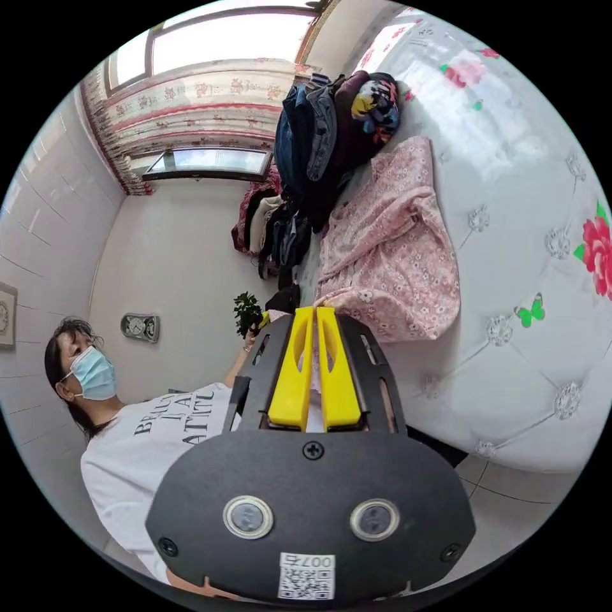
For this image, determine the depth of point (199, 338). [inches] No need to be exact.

67 in

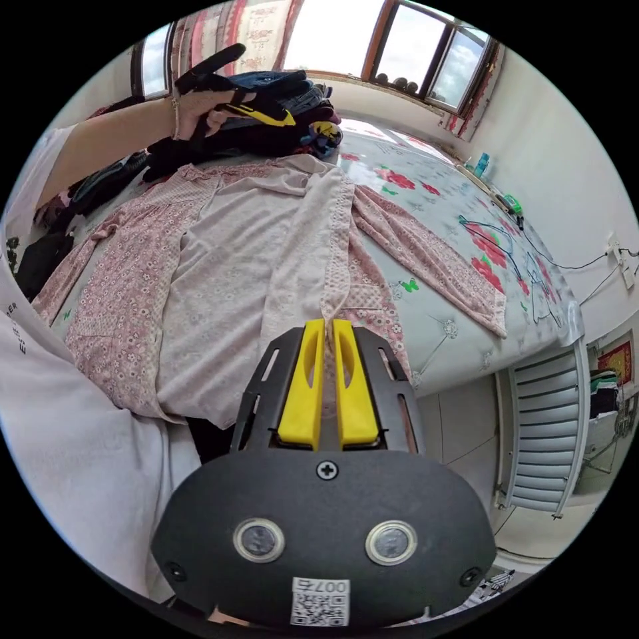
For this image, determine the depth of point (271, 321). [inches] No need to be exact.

8 in

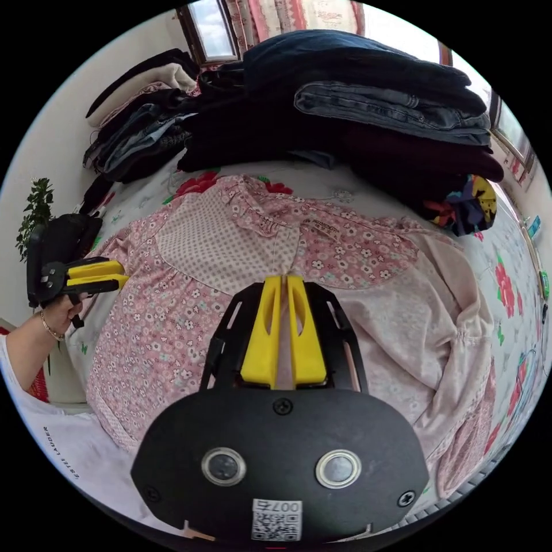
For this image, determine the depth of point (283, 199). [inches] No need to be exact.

8 in

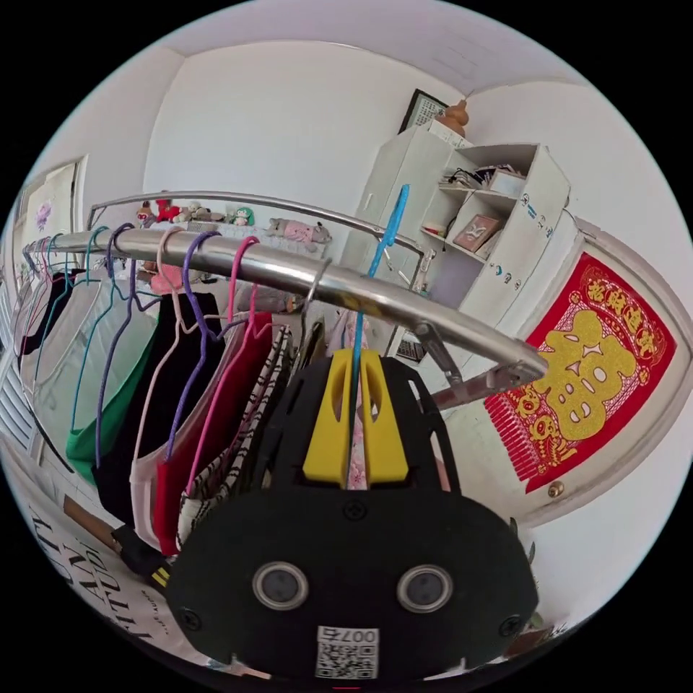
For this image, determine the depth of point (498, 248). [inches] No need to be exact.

25 in

